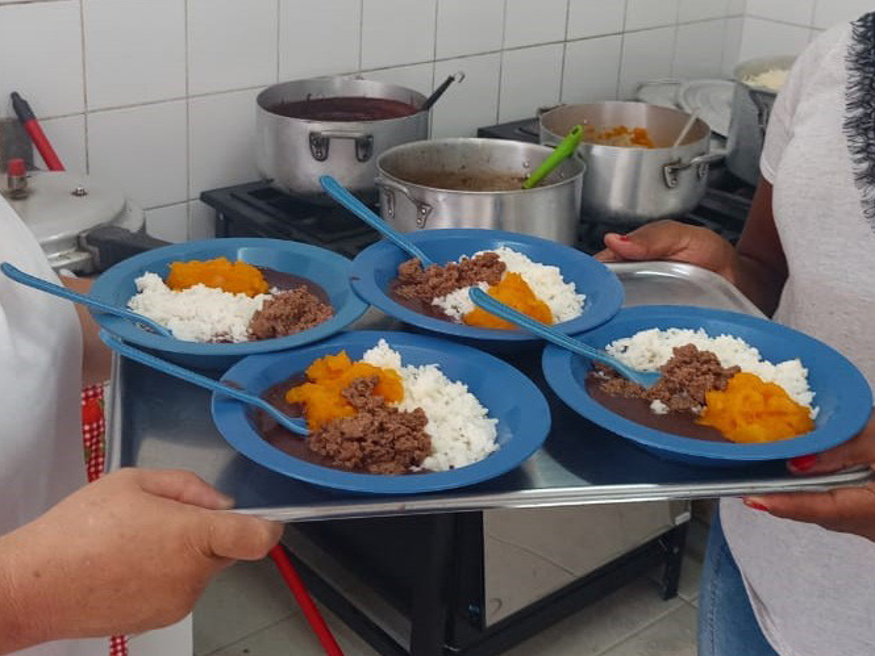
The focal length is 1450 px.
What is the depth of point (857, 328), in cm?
109.1
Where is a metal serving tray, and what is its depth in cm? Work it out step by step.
Position in the image: (533, 485)
Edge pixels: (116, 451), (863, 471)
Apparent size = √((863 − 116)² + (471 − 451)²) = 747 px
Actual size ≈ 48.1 cm
Depth = focal length × actual size / apparent size = 1450 × 48.1 / 747 = 93.4 cm
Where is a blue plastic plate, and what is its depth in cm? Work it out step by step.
Position in the image: (412, 350)
Edge pixels: (209, 408), (550, 414)
Apparent size = √((550 − 209)² + (414 − 408)²) = 341 px
Actual size ≈ 22.9 cm
Depth = focal length × actual size / apparent size = 1450 × 22.9 / 341 = 97.4 cm
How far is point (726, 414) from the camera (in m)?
0.970
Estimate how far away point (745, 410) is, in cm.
96.1
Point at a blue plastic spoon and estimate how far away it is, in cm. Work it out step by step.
Position in the image: (208, 384)
Edge pixels: (101, 338), (309, 433)
Apparent size = √((309 − 101)² + (433 − 338)²) = 229 px
Actual size ≈ 14.7 cm
Depth = focal length × actual size / apparent size = 1450 × 14.7 / 229 = 93.1 cm
